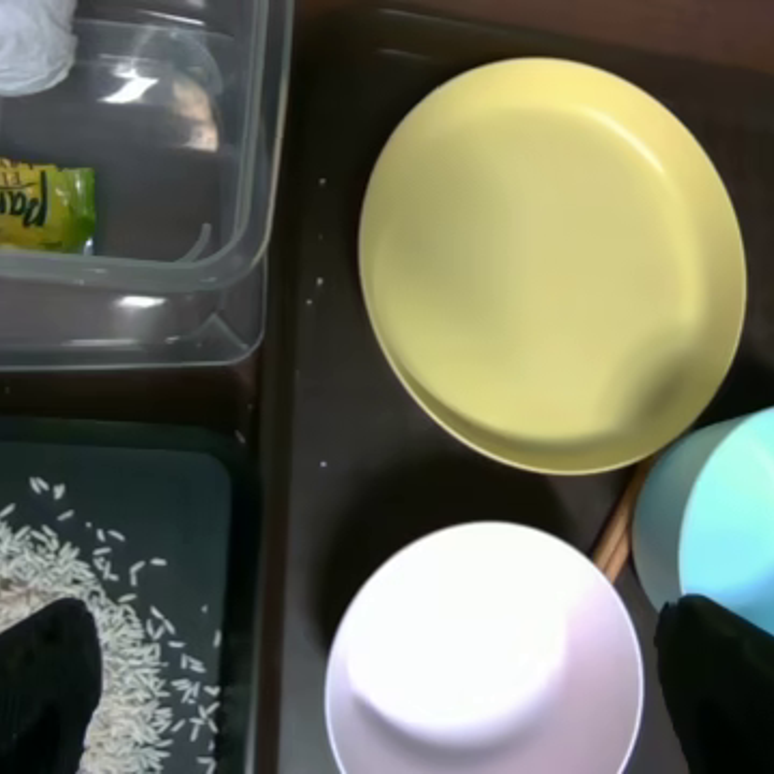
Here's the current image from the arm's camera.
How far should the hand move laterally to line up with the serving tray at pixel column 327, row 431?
I'd say 2.0 cm left.
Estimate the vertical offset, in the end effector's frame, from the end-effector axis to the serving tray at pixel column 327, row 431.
Move 7.5 cm down.
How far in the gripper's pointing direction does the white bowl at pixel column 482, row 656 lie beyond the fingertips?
14.9 cm more.
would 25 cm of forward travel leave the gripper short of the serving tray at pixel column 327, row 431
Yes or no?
No
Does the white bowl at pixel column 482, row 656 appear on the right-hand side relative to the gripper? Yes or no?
Yes
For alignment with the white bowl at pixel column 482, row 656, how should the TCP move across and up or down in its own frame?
Move the gripper 4.7 cm right and 16.4 cm down.
